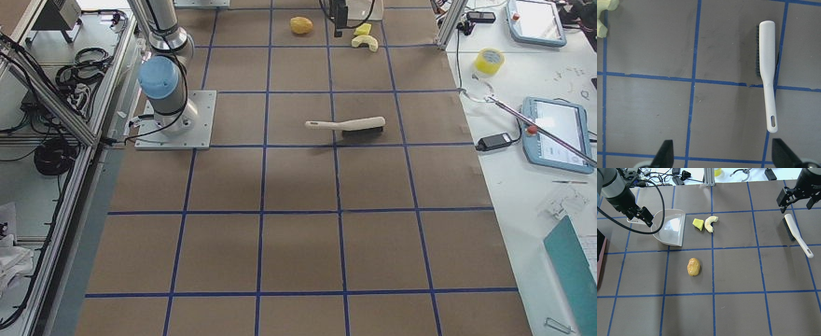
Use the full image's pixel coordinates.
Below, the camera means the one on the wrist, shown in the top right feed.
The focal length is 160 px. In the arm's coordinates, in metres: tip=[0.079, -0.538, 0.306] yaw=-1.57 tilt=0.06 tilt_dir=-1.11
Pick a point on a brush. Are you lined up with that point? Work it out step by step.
Brush: pixel (766, 70)
Going straight down, the gripper lands at: (709, 96)
Offset right in the picture ≈ 0.145 m
Offset up in the picture ≈ 0.070 m
Picture right, in the arm's axes = (cos(yaw), sin(yaw)) = (cos(-1.57), sin(-1.57)) = (0.001, -1.000)
Picture up, in the arm's axes = (-sin(yaw), cos(yaw)) = (1.000, 0.001)
Move = offset right · picture right + offset up · picture up = 0.145 · (0.001, -1.000) + 0.070 · (1.000, 0.001) = (0.070, -0.145) m
Target = tip + move = (0.079, -0.538) + (0.070, -0.145) = (0.149, -0.683) m
Distance to move = √(0.070² + (-0.145)²) = 0.161 m
Lined up (within 0.02 m)? 0.161 ≥ 0.02, so no
